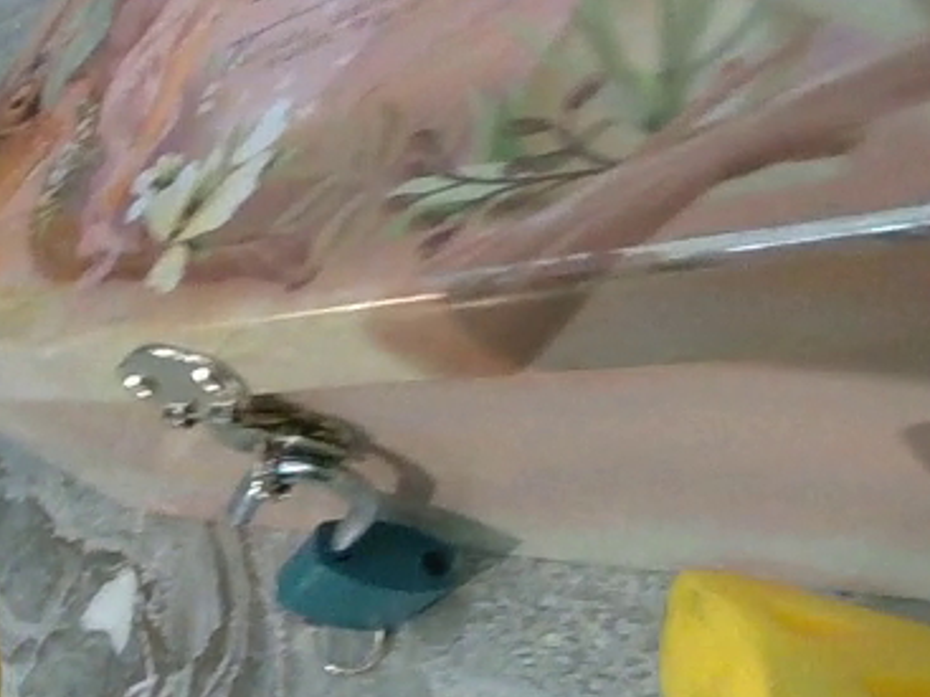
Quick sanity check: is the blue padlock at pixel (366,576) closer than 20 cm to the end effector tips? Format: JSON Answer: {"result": true}
